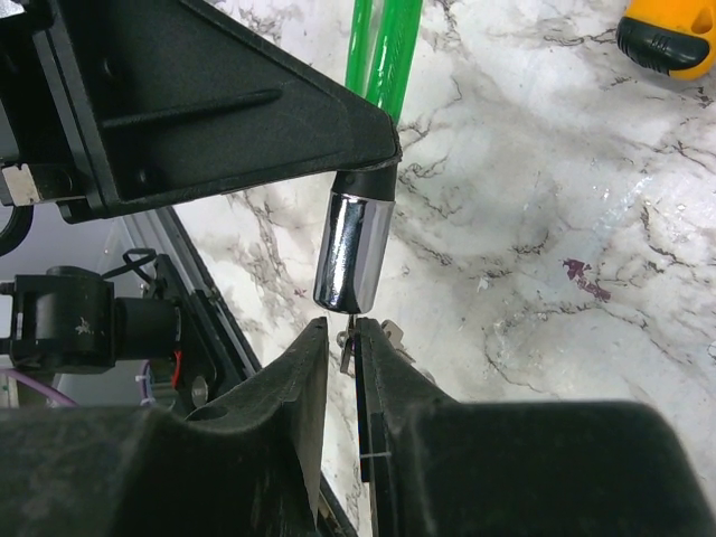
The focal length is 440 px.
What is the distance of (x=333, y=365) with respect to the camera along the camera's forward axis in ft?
0.991

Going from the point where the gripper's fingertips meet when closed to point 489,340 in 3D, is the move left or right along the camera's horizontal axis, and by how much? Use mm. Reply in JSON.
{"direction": "right", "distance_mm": 72}

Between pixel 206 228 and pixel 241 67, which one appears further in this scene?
pixel 206 228

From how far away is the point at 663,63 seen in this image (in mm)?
166

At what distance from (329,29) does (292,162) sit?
0.265m

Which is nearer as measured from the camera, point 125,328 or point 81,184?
point 81,184

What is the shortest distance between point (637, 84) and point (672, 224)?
0.064 m

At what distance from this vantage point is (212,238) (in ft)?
1.451

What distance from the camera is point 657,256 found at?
178 mm

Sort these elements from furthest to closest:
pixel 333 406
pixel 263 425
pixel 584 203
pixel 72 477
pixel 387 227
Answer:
pixel 333 406 > pixel 584 203 > pixel 387 227 > pixel 263 425 > pixel 72 477

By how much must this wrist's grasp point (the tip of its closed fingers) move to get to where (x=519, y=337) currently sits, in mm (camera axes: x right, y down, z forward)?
(83, 13, 65)

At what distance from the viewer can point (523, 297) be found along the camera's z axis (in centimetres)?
21.5

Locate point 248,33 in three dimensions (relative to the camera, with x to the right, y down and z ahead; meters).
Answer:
(-0.031, -0.066, 0.120)

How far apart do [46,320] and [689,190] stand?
428mm

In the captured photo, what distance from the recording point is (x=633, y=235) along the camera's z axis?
7.25 inches

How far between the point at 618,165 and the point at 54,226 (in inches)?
27.47

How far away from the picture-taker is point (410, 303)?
0.262 meters

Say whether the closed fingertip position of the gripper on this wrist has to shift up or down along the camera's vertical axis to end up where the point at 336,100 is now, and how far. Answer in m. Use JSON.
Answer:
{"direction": "up", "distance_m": 0.069}

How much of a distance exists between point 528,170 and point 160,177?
171mm

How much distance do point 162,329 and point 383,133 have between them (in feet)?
1.228

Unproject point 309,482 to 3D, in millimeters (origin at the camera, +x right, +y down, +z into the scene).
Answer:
(-11, 45, 94)

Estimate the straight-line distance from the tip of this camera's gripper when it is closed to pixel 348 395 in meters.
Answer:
0.154

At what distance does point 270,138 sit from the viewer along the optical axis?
0.127 meters

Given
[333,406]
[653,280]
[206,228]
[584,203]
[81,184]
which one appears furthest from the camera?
[206,228]

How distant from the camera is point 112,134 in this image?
0.382ft

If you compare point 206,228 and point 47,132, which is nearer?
point 47,132

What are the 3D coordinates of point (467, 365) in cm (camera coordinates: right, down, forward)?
(5.6, 5.0, 23.3)
